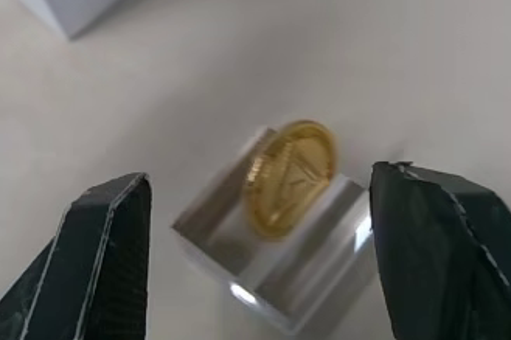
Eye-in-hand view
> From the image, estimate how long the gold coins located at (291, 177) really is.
2.5 cm
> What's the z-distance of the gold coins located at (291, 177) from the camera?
12.5 cm
